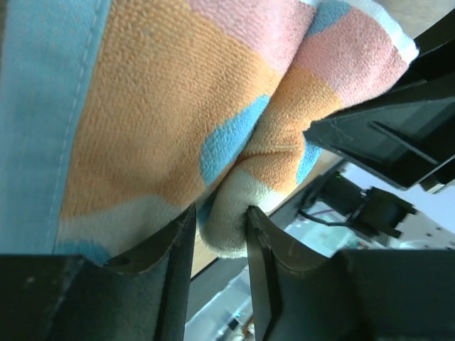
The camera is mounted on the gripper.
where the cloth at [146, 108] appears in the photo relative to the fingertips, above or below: Above.
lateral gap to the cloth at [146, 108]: Left 21 millimeters.
